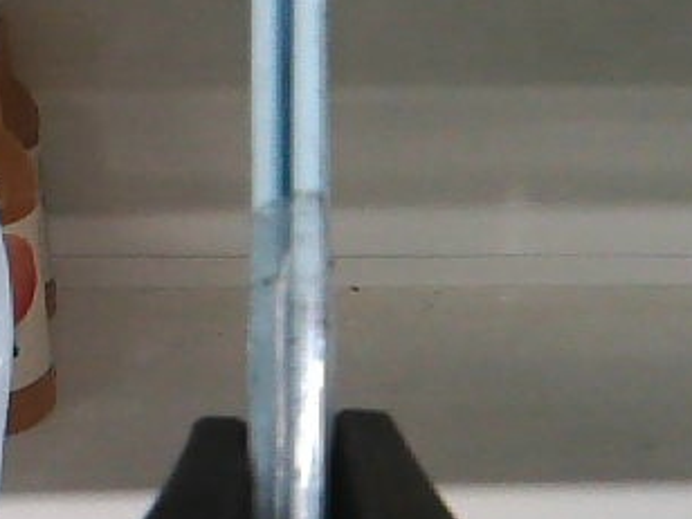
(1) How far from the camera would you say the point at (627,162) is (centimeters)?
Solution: Maybe 62.4 cm.
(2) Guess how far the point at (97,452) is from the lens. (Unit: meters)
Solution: Roughly 0.513 m from the viewpoint.
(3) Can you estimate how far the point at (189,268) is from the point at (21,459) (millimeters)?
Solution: Around 179 mm, point to point.
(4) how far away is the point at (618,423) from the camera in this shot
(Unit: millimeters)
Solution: 554 mm, roughly.
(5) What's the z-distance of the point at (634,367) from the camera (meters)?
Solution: Maybe 0.605 m.
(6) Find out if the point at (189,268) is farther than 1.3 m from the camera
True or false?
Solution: false
